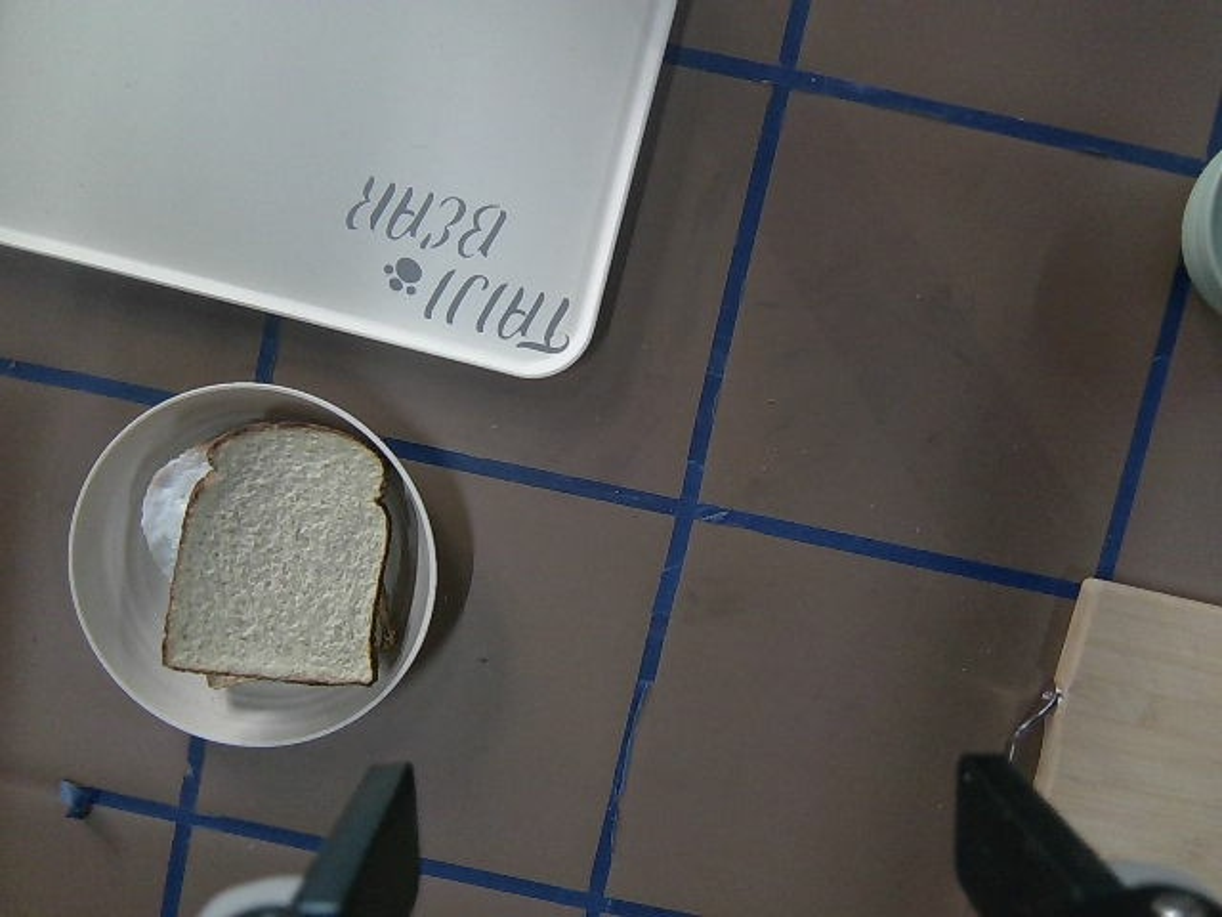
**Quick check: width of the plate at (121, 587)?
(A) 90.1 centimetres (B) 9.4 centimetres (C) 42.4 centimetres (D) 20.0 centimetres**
D

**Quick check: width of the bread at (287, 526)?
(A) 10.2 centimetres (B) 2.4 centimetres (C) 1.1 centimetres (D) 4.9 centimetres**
A

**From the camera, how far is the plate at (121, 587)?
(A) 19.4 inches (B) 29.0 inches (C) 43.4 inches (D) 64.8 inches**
A

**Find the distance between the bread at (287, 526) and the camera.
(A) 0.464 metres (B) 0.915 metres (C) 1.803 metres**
A

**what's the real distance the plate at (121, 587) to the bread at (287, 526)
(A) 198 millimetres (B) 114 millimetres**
B

